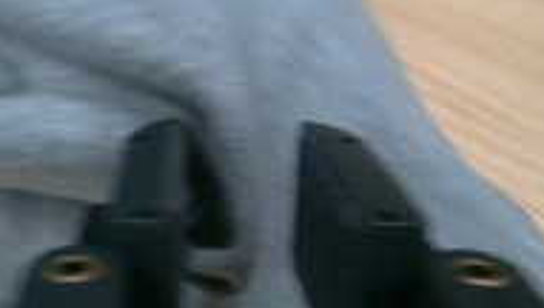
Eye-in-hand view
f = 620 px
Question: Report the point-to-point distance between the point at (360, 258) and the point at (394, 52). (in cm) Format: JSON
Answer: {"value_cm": 13.2}

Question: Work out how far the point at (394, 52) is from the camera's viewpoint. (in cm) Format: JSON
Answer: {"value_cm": 19.8}

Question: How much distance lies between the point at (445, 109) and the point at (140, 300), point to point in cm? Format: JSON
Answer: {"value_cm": 13.7}

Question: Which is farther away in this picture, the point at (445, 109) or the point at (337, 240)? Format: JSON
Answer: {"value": "point at (445, 109)"}

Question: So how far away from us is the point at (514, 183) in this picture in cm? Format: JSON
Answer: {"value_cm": 17.9}

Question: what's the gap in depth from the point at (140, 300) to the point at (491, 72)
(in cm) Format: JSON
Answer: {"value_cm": 12.5}

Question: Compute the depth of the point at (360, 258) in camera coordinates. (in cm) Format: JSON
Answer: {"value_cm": 7.7}

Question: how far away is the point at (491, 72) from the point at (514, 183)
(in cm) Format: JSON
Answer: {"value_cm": 3.9}

